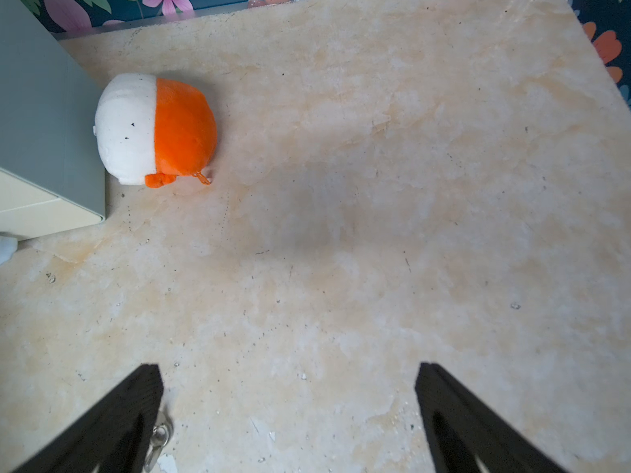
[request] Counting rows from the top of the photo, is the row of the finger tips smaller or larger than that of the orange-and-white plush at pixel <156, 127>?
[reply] larger
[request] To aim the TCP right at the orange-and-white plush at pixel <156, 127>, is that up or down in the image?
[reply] up
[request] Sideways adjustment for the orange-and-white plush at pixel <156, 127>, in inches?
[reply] 3.7 left
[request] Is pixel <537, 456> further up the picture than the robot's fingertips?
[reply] no
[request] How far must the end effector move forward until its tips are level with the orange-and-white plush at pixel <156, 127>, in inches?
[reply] 6.1
